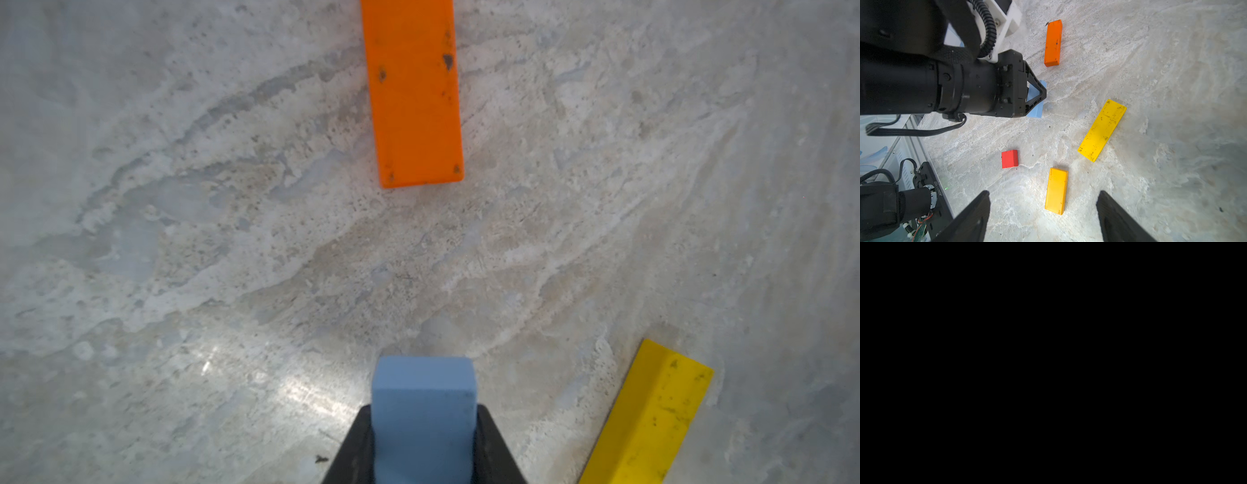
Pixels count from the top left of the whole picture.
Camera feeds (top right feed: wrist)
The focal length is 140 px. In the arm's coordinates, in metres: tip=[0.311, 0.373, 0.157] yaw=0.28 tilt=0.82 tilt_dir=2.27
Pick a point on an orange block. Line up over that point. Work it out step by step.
Orange block: pixel (1053, 42)
Spot straight below the gripper: (1079, 177)
Gap right in the image ≈ -0.034 m
Gap up in the image ≈ 0.238 m
Image right, in the arm's axes = (cos(yaw), sin(yaw)) = (cos(0.28), sin(0.28)) = (0.961, 0.276)
Image up, in the arm's axes = (-sin(yaw), cos(yaw)) = (-0.276, 0.961)
Move = gap right × image right + gap up × image up = -0.034 × (0.961, 0.276) + 0.238 × (-0.276, 0.961) = (-0.098, 0.219) m
Goal = tip + move = (0.311, 0.373) + (-0.098, 0.219) = (0.213, 0.592) m
Length of the move = √((-0.098)² + 0.219²) = 0.240 m
Already lined up (within 0.02 m)? 0.240 ≥ 0.02, so no
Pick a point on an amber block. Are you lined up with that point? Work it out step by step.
Amber block: pixel (1056, 191)
Spot straight below the gripper: (1079, 177)
Gap right in the image ≈ -0.035 m
Gap up in the image ≈ -0.019 m
Image right, in the arm's axes = (cos(yaw), sin(yaw)) = (cos(0.28), sin(0.28)) = (0.961, 0.276)
Image up, in the arm's axes = (-sin(yaw), cos(yaw)) = (-0.276, 0.961)
Move = gap right × image right + gap up × image up = -0.035 × (0.961, 0.276) + (-0.019) × (-0.276, 0.961) = (-0.028, -0.028) m
Goal = tip + move = (0.311, 0.373) + (-0.028, -0.028) = (0.283, 0.345) m
Length of the move = √((-0.028)² + (-0.028)²) = 0.040 m
Lined up (within 0.02 m)? 0.040 ≥ 0.02, so no
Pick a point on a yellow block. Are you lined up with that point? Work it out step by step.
Yellow block: pixel (1102, 129)
Spot straight below the gripper: (1079, 177)
Gap right in the image ≈ 0.040 m
Gap up in the image ≈ 0.068 m
Image right, in the arm's axes = (cos(yaw), sin(yaw)) = (cos(0.28), sin(0.28)) = (0.961, 0.276)
Image up, in the arm's axes = (-sin(yaw), cos(yaw)) = (-0.276, 0.961)
Move = gap right × image right + gap up × image up = 0.040 × (0.961, 0.276) + 0.068 × (-0.276, 0.961) = (0.020, 0.076) m
Goal = tip + move = (0.311, 0.373) + (0.020, 0.076) = (0.331, 0.449) m
Length of the move = √(0.020² + 0.076²) = 0.079 m
Lined up (within 0.02 m)? 0.079 ≥ 0.02, so no
